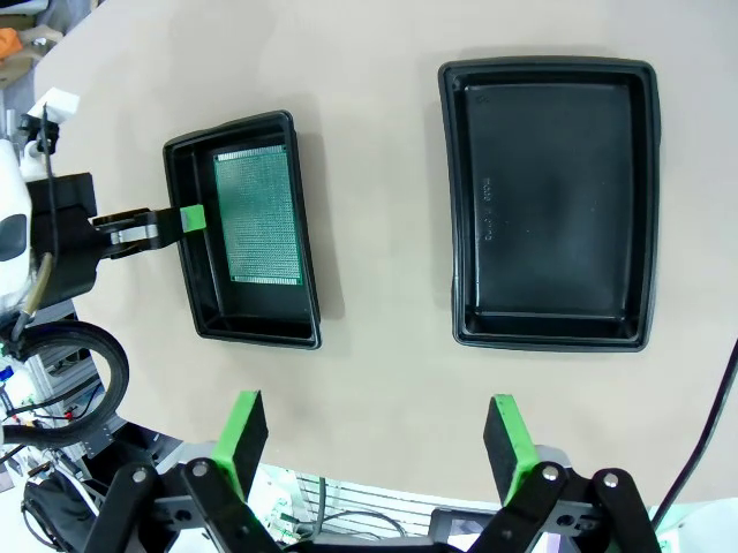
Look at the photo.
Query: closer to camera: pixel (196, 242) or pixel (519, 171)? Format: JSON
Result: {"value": "pixel (519, 171)"}
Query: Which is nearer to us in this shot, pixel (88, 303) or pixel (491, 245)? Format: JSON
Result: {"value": "pixel (491, 245)"}
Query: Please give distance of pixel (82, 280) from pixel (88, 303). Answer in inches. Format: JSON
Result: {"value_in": 13.5}
